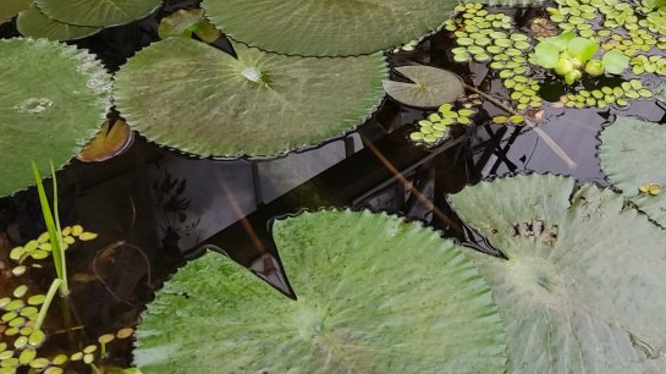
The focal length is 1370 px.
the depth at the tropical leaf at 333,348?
1.18 m
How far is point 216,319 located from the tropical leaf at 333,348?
0.11 m
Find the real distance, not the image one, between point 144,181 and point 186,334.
0.21 m
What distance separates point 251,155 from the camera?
1.36 m
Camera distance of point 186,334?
1.19 m
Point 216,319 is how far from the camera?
1.20 m
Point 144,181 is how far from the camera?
1.35 m
